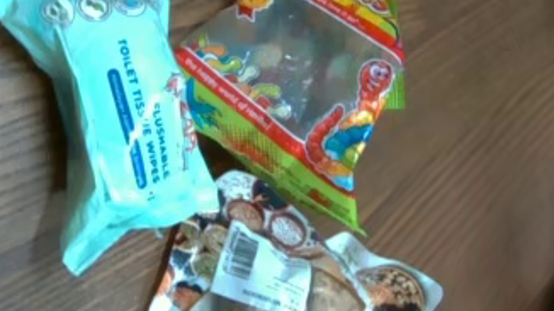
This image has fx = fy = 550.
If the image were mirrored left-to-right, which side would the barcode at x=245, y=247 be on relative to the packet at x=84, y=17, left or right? left
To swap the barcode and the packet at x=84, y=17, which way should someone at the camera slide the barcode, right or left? left
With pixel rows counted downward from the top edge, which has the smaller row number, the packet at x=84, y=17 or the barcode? the packet
